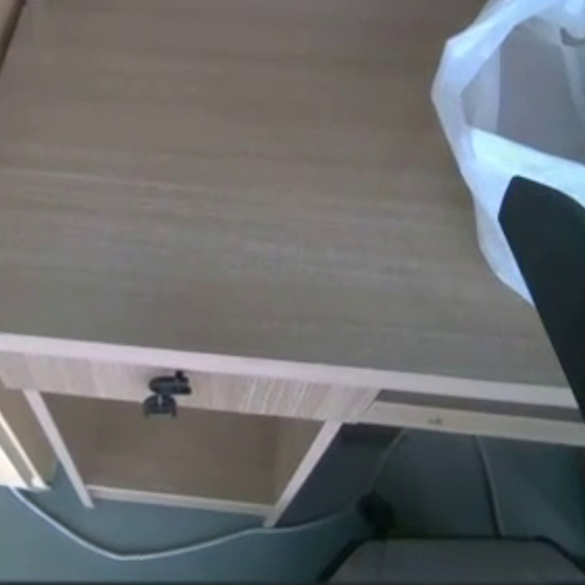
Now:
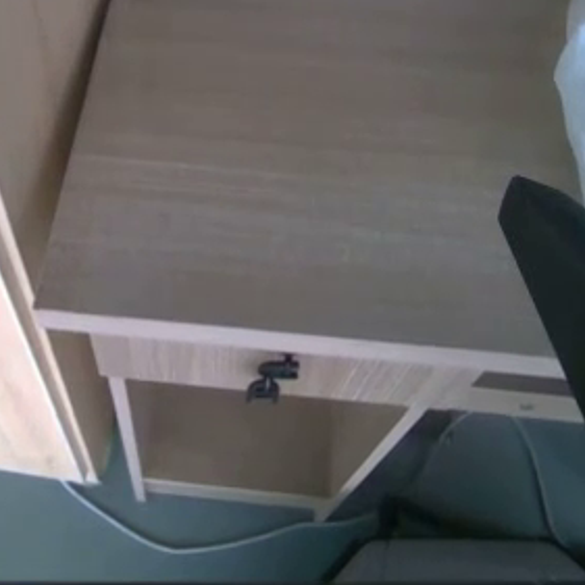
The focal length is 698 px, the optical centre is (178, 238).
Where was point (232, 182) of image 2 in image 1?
[129, 193]
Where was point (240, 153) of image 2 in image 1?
[140, 163]
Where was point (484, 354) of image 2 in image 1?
[378, 372]
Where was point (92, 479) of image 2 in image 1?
[40, 485]
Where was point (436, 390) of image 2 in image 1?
[341, 405]
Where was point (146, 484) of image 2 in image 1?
[91, 490]
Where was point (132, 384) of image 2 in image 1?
[47, 396]
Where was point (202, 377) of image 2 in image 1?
[108, 391]
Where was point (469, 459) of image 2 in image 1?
[420, 464]
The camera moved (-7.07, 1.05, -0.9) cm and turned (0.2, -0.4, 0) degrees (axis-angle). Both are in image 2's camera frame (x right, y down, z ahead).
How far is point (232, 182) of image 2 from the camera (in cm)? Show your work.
Match in image 1: (129, 193)
Lens distortion: small
With the camera's turn undone = (129, 193) rotated by (-0.2, 0.4, 0) degrees = (134, 195)
Parallax in x = 134 - 232 = -98 px
Pixels from centre = 134 - 178 = -44 px
Depth = (focal length × move right - pixels from centre × move ahead) / parallax = (698 × (-7.07) - (-44) × (-0.9)) / (-98) = (-4934.86 - 39.6) / (-98) = -4974.46 / (-98) = 50.8 cm
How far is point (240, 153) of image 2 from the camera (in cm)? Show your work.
Match in image 1: (140, 163)
Lens distortion: small
With the camera's turn undone = (140, 163) rotated by (-0.2, 0.4, 0) degrees = (145, 165)
Parallax in x = 145 - 240 = -95 px
Pixels from centre = 145 - 178 = -33 px
Depth = (focal length × move right - pixels from centre × move ahead) / parallax = (698 × (-7.07) - (-33) × (-0.9)) / (-95) = (-4934.86 - 29.7) / (-95) = -4964.56 / (-95) = 52.3 cm
